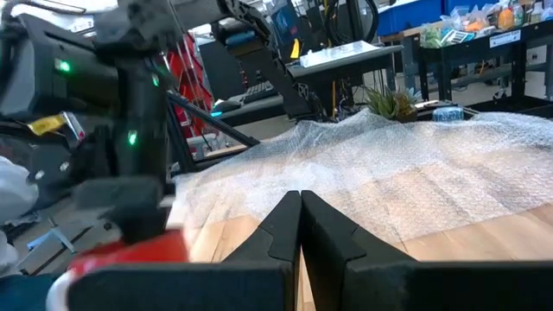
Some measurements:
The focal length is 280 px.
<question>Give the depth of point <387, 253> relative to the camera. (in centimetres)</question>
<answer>6.1 cm</answer>
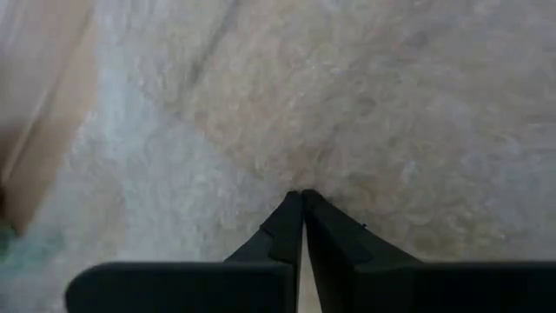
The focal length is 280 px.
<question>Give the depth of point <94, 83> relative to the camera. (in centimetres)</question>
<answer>15.0 cm</answer>
